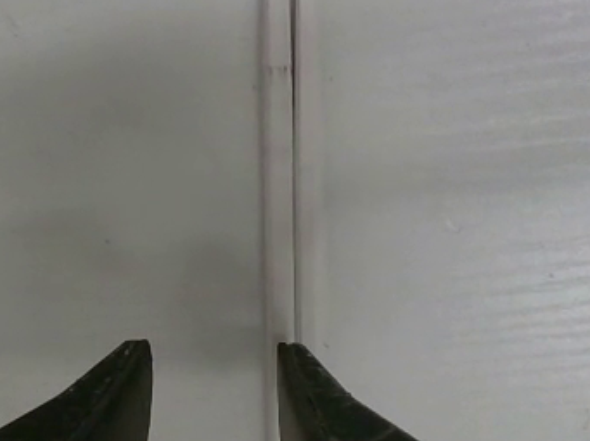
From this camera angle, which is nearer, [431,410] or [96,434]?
[96,434]

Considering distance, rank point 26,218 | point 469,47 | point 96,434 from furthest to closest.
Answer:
point 26,218 → point 469,47 → point 96,434

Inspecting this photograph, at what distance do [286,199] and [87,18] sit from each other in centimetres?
5.6

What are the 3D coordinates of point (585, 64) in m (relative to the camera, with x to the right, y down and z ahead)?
(0.054, -0.029, 0.134)

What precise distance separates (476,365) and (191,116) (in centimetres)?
8.5

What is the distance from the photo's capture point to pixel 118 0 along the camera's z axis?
138 mm

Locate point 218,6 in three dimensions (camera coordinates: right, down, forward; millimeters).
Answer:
(-15, -42, 137)

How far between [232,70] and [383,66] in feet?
0.10

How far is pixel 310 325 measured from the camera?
6.16 inches

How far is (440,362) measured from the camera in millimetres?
156

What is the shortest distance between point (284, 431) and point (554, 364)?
0.06 m

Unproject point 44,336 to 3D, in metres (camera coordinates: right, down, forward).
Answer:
(-0.063, 0.029, 0.165)

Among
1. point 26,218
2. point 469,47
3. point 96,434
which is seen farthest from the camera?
point 26,218

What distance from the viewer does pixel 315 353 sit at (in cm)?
15.9

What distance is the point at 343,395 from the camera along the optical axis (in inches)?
4.21

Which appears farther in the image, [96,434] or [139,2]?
[139,2]

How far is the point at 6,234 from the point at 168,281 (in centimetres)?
4.1

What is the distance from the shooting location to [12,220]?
0.15 metres

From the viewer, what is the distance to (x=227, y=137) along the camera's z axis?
145mm

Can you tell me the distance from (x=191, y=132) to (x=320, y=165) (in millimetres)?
28

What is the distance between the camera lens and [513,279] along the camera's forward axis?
0.15m

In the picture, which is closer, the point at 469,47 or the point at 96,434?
the point at 96,434

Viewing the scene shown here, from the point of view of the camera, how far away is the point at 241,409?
0.17 meters
